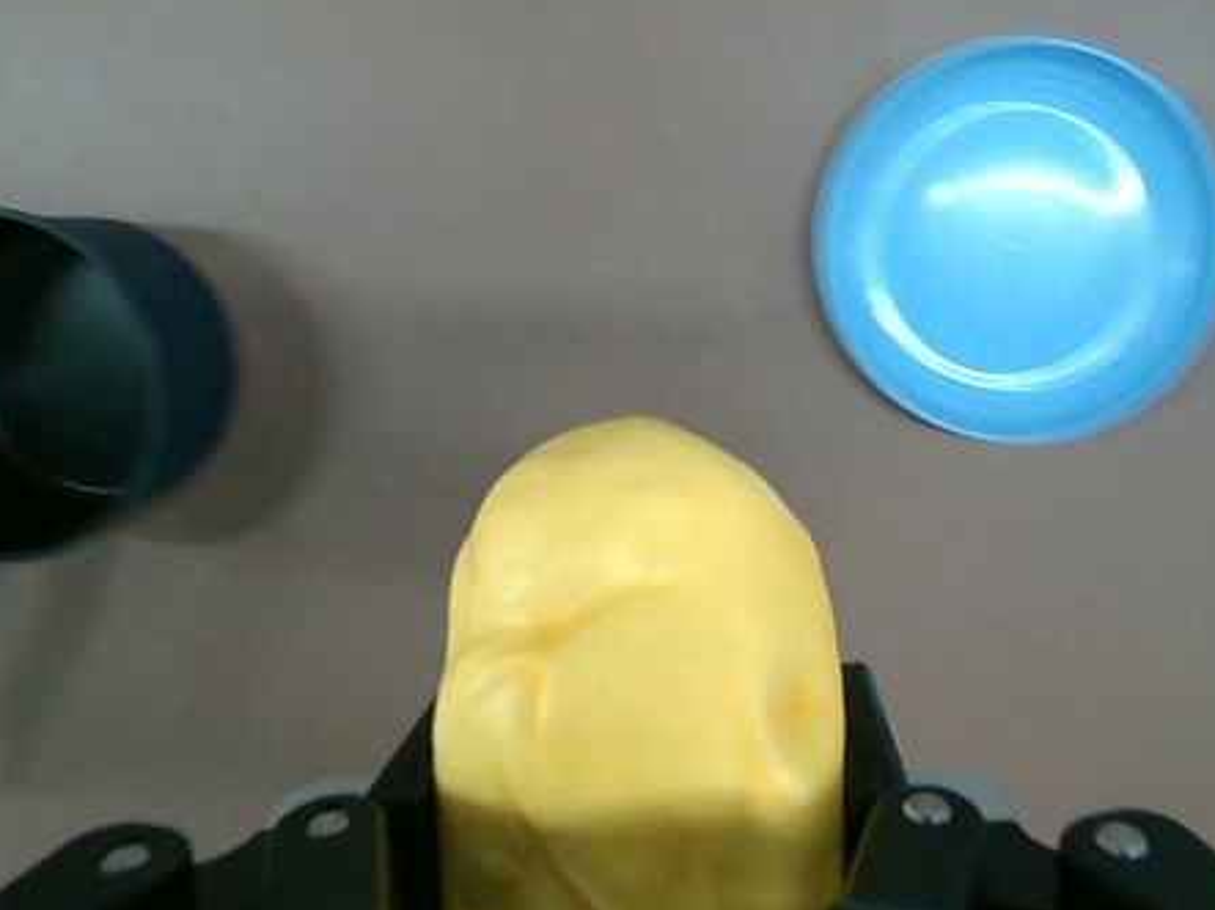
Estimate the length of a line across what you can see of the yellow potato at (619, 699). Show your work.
Physical size ≈ 4.7 cm
Edge pixels: (438, 699), (839, 699)
Size in pixels = 839 − 438 = 401 px
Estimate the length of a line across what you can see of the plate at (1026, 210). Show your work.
Physical size ≈ 19.8 cm
Edge pixels: (1025, 39), (1025, 441)
Size in pixels = 441 − 39 = 402 px
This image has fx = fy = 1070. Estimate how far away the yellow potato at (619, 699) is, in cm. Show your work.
Distance from the camera = focal length × physical size / size in pixels = 1070 × 4.7 / 401 = 12.5 cm
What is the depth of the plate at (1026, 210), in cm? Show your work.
Distance from the camera = focal length × physical size / size in pixels = 1070 × 19.8 / 402 = 52.7 cm
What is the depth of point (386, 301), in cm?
56.7
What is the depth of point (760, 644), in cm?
12.1
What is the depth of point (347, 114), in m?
0.558
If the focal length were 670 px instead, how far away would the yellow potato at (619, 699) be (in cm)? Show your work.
Distance from the camera = focal length × physical size / size in pixels = 670 × 4.7 / 401 = 7.9 cm
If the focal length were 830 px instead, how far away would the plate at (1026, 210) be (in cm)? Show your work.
Distance from the camera = focal length × physical size / size in pixels = 830 × 19.8 / 402 = 40.9 cm
